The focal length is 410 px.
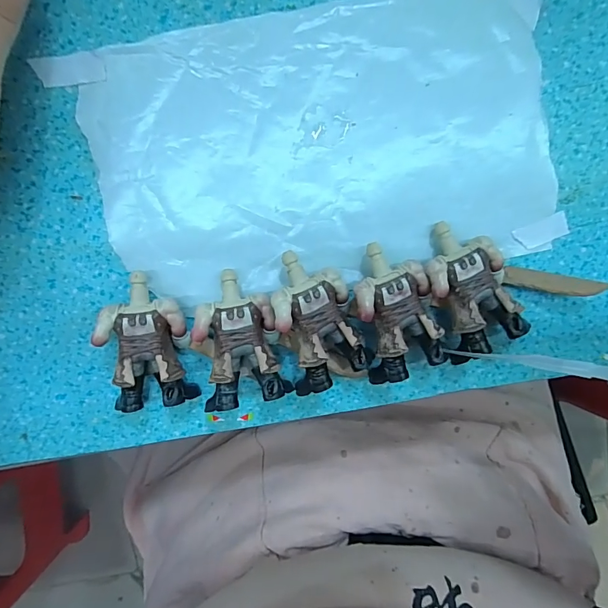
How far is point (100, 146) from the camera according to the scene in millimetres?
177

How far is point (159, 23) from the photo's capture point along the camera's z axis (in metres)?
0.170

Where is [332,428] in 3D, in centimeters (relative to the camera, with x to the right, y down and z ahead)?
(2.2, 9.5, 31.3)

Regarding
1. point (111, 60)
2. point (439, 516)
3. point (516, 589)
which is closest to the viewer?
point (111, 60)

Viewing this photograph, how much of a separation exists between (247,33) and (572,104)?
146mm

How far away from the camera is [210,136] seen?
17.8 centimetres

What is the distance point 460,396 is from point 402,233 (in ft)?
0.711

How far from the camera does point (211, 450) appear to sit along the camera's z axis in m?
0.338

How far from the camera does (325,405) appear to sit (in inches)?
8.00

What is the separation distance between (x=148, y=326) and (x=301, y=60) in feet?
0.430

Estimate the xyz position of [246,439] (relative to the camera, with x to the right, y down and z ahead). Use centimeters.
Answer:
(-4.6, 10.7, 32.6)

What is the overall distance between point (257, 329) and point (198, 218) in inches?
2.21

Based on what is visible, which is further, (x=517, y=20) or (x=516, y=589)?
(x=516, y=589)

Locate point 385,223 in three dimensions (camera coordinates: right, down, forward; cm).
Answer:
(3.7, -3.7, 18.7)

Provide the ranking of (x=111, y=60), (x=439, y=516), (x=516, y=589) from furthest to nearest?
(x=439, y=516), (x=516, y=589), (x=111, y=60)

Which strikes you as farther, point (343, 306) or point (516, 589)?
point (516, 589)

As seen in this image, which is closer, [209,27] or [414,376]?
[209,27]

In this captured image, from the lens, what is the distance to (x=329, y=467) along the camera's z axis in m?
0.293

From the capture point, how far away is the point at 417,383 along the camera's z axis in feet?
0.670

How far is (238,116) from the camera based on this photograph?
0.583 ft

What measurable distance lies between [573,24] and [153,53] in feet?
0.587

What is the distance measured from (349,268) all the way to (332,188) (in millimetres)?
37

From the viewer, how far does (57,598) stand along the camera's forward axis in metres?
1.064
